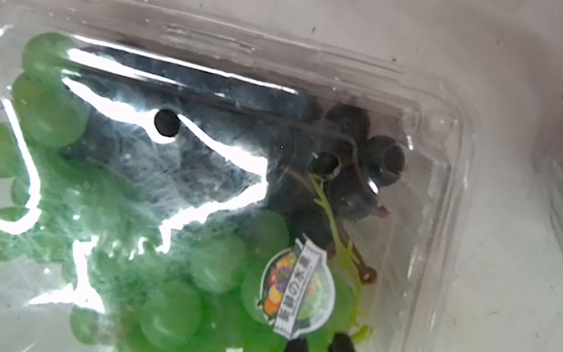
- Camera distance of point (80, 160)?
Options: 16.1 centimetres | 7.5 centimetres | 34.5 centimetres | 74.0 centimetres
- 16.1 centimetres
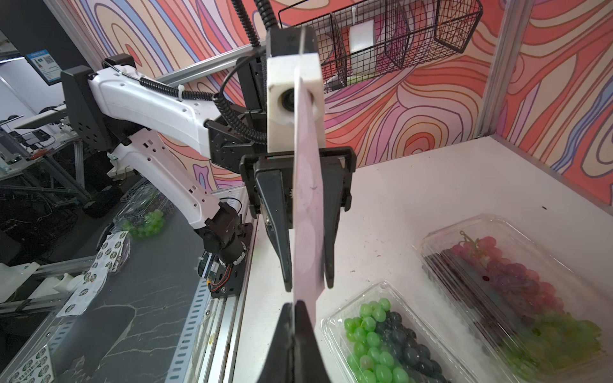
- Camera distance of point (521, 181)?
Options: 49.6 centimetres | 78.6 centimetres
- 49.6 centimetres
